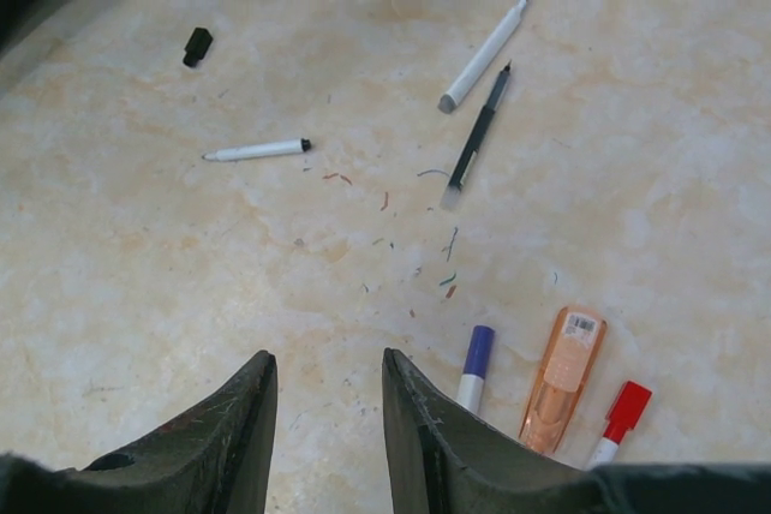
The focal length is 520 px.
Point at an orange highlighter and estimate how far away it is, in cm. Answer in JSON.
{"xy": [574, 339], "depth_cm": 28.8}
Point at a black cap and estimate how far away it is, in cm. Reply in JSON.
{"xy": [199, 41], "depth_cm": 42.9}
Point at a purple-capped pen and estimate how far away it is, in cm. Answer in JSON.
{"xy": [479, 351], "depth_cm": 30.0}
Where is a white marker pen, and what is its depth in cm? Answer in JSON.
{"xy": [292, 147], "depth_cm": 38.0}
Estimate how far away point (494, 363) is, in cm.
30.6
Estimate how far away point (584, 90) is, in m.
0.350
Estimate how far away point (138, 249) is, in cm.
38.7
